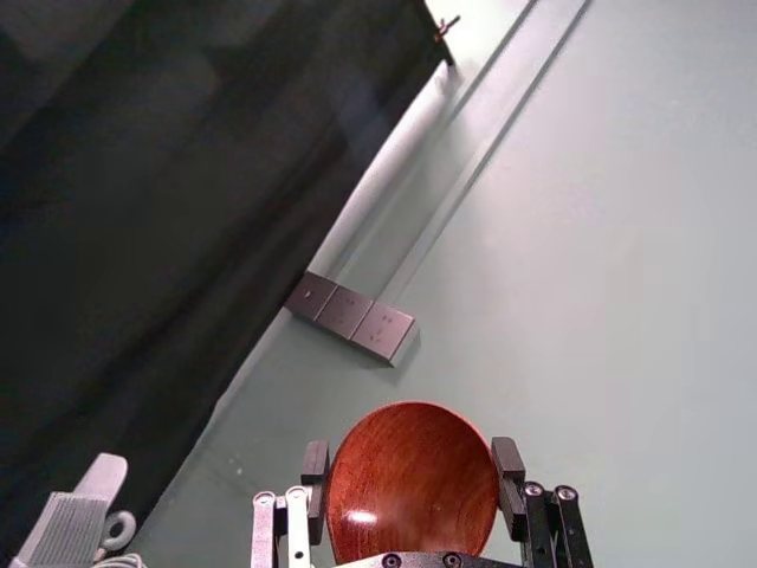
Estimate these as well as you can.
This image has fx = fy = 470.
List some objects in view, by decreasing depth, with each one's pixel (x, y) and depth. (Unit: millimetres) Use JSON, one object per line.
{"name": "power outlet box", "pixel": [345, 309], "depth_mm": 839}
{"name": "power outlet box", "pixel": [386, 331], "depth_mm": 791}
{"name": "black curtain", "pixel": [170, 170], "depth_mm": 735}
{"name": "white ring", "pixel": [127, 518], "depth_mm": 261}
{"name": "gray plastic device", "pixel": [71, 528], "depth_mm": 229}

